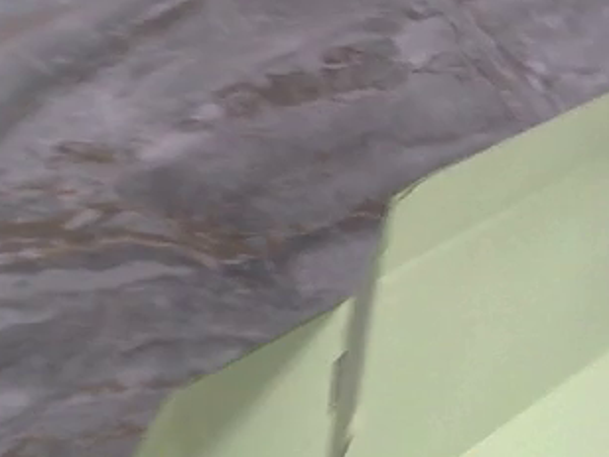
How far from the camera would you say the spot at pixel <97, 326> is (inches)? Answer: Around 13in
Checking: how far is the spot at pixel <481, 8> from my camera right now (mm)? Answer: Around 500mm
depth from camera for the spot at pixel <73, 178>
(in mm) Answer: Around 369mm
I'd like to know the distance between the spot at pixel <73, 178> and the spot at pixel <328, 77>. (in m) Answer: Around 0.15m
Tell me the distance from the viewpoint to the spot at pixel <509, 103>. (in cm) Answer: Around 44cm
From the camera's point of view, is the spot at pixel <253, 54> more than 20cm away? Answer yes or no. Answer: Yes
